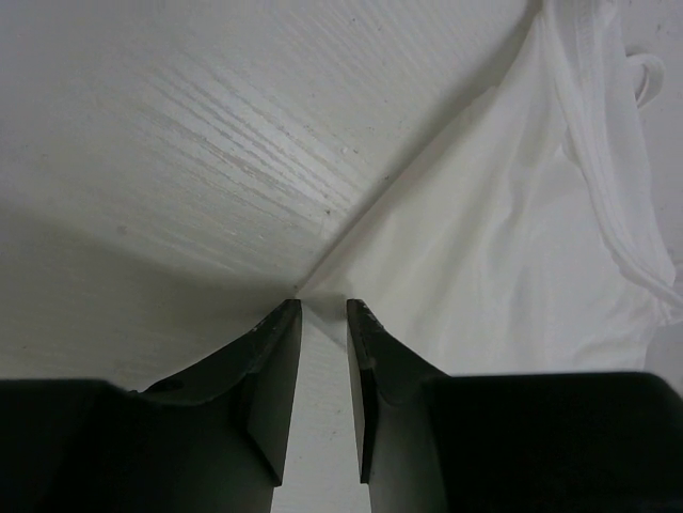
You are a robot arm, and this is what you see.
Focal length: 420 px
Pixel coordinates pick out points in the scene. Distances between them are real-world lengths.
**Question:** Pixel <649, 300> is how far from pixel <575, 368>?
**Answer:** 114 mm.

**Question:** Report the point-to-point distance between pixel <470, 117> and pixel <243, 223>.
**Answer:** 108 mm.

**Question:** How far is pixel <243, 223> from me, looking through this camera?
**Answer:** 134 mm.

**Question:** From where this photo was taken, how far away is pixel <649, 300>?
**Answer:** 356 mm.

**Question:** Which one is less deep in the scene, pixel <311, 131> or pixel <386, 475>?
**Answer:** Pixel <386, 475>.

